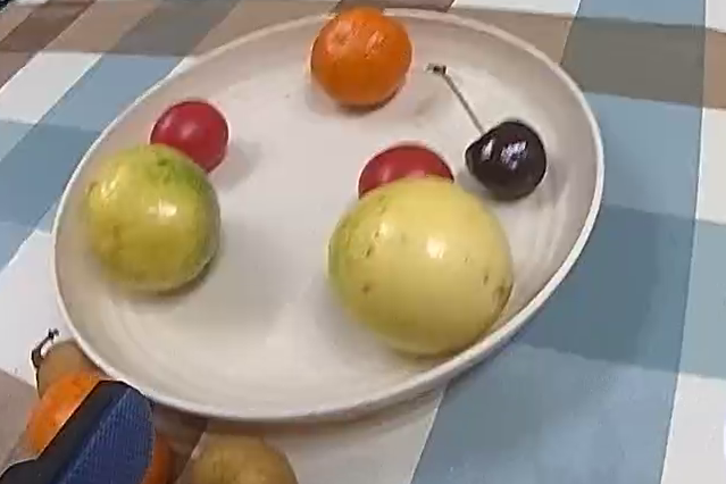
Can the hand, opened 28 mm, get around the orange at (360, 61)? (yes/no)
No
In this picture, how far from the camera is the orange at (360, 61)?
27.2 cm
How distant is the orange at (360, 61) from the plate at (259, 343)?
11.9 cm
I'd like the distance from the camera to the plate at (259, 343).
21.3 cm
